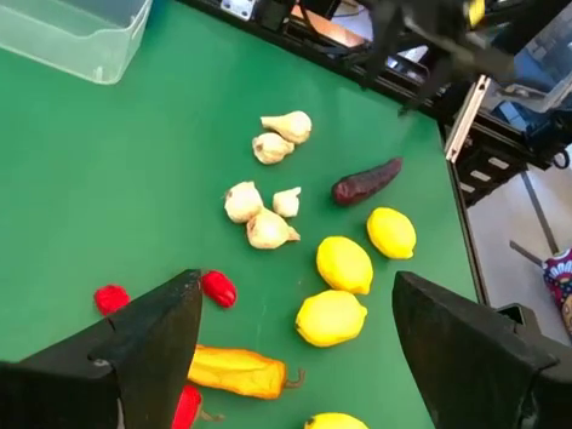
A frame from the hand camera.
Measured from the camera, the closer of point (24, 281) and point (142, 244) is point (24, 281).
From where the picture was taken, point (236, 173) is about 18.4 in away.
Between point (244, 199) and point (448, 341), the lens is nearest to point (448, 341).
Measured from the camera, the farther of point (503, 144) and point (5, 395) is point (503, 144).
